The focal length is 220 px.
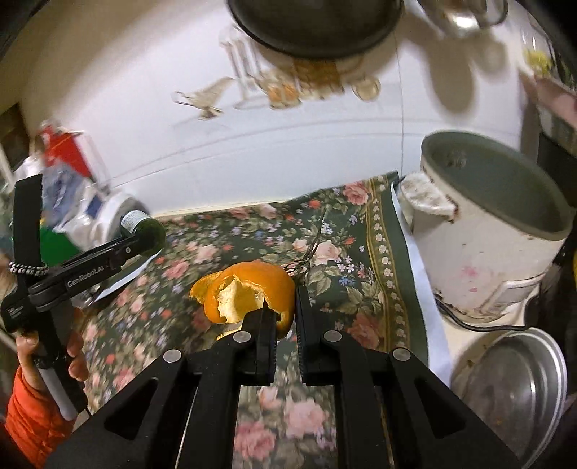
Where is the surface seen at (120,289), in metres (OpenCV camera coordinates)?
(-0.386, 0.119, 0.422)

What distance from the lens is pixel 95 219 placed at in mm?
418

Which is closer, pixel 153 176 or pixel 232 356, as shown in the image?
pixel 232 356

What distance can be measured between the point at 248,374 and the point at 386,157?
51.4 cm

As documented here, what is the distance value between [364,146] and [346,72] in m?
0.174

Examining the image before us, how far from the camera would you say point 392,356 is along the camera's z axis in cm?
6.4

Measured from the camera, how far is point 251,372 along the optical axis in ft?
0.215

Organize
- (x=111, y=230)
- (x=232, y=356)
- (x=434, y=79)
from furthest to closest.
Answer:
(x=111, y=230) → (x=434, y=79) → (x=232, y=356)

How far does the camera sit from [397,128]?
394 millimetres

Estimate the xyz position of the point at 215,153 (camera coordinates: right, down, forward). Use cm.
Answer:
(-16.0, -20.6, 48.9)

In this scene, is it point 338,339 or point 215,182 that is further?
point 215,182

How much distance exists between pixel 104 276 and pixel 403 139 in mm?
573

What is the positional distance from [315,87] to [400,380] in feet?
1.560

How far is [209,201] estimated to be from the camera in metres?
0.590

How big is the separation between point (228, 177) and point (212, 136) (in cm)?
11.6

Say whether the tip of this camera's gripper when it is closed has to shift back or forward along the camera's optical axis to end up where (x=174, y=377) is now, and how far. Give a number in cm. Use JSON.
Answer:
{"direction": "back", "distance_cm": 7.5}

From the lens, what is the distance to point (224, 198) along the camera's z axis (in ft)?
1.918

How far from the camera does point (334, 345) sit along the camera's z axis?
0.238ft

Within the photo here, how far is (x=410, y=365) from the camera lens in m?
0.058

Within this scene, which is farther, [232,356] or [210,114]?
[210,114]

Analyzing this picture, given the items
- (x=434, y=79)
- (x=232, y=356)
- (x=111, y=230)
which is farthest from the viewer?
(x=111, y=230)

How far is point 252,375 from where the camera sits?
65 mm

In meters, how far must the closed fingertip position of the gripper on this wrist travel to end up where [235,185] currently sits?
0.478

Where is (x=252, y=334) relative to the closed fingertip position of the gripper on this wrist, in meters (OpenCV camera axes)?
(-0.013, 0.001, -0.048)

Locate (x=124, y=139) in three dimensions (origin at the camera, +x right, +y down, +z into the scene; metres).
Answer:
(-0.426, -0.271, 0.446)

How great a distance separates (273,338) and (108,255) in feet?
0.691

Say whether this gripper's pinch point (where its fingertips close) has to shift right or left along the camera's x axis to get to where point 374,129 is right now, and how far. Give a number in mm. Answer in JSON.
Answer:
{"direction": "right", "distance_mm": 198}
